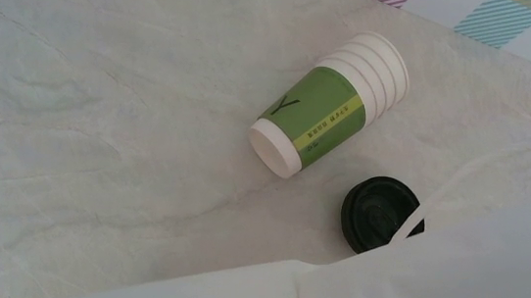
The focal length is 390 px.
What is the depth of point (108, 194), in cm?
34.2
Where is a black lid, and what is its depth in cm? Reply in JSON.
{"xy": [376, 207], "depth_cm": 41.0}
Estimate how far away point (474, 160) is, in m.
0.499
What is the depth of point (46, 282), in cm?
30.9
